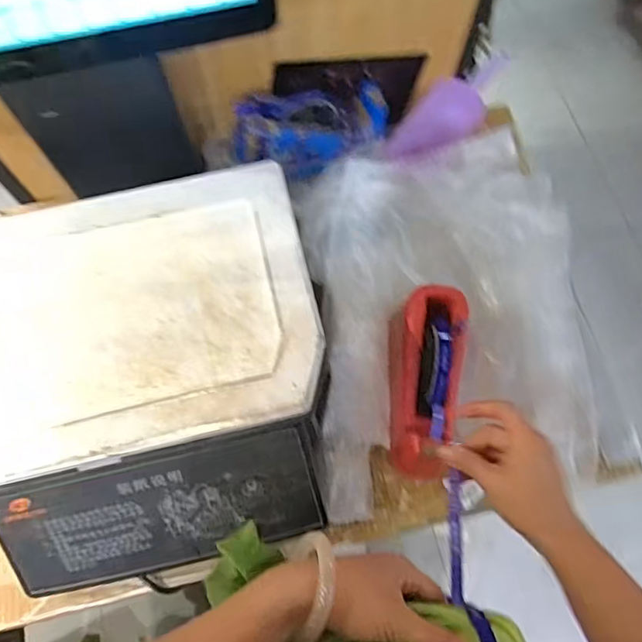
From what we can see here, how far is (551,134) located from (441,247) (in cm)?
127.6

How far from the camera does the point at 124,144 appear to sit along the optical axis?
0.607 metres

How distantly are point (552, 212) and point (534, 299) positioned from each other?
12.4 cm

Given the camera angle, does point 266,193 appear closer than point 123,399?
No

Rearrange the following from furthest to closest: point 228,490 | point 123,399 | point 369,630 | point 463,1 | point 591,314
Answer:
point 591,314 > point 463,1 > point 228,490 > point 123,399 > point 369,630

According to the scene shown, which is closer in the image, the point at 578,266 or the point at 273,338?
the point at 273,338

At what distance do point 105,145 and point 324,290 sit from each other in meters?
0.312

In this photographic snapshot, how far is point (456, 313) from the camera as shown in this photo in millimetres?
640

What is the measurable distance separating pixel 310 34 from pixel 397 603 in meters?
0.573

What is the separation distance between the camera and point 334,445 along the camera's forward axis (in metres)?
0.656

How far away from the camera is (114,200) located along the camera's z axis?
0.603 metres

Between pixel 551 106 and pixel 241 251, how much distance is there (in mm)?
1699

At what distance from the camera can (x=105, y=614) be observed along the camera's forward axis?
4.284ft

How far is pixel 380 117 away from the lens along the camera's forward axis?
73.8cm

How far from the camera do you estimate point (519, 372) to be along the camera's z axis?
0.707 m

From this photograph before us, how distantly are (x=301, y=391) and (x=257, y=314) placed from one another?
0.088 meters

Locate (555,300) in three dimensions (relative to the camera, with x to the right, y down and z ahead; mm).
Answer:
(295, -26, 719)

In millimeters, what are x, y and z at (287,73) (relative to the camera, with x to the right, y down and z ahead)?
(-42, -307, 691)

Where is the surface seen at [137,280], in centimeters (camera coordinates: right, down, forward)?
(-18.8, -4.1, 56.8)

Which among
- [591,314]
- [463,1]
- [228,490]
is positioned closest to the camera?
[228,490]

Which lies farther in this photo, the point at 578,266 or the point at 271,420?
the point at 578,266

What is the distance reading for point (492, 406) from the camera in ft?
1.694

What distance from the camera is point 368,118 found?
0.734 m
